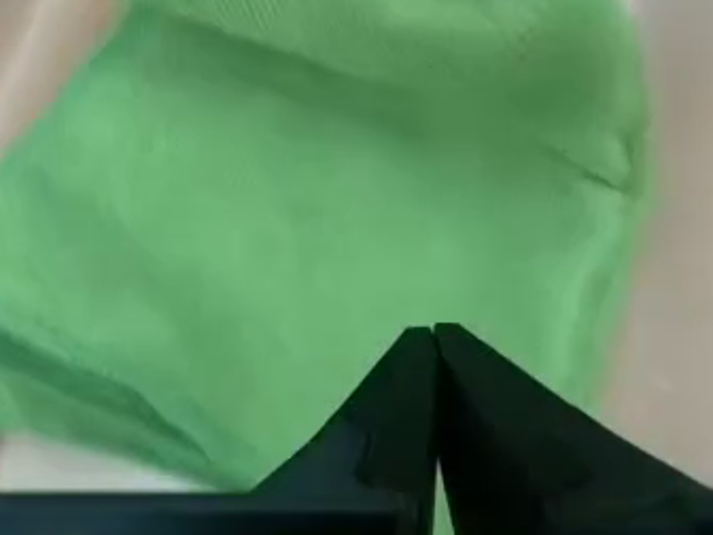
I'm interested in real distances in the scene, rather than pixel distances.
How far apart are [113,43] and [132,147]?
40 millimetres

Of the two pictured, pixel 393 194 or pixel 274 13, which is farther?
pixel 393 194

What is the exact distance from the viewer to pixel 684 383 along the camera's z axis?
15.9 centimetres

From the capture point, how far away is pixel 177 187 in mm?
167

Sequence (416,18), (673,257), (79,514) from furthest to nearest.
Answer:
(673,257), (416,18), (79,514)

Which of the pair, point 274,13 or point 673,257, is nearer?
point 274,13

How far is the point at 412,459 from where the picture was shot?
64 mm

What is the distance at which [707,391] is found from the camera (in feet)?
0.517

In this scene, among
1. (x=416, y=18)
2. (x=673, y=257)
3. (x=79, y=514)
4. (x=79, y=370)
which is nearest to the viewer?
(x=79, y=514)

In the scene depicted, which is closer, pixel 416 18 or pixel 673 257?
pixel 416 18

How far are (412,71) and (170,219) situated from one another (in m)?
0.071

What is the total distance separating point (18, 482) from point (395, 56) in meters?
0.132

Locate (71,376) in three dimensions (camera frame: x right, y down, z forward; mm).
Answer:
(-61, 23, 148)

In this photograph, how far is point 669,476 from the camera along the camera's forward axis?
6.1cm

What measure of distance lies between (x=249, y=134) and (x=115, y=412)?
72 mm

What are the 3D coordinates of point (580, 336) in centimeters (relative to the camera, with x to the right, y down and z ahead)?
(5.0, 1.5, 15.3)

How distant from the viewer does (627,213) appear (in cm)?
16.8

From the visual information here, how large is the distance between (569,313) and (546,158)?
0.036 meters

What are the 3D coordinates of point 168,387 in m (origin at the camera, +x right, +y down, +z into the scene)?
(-0.040, 0.025, 0.148)

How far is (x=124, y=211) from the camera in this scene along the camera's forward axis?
0.539 ft

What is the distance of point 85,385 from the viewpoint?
0.487 ft

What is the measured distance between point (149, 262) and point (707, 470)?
0.440 ft

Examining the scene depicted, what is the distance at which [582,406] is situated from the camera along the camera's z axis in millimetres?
158
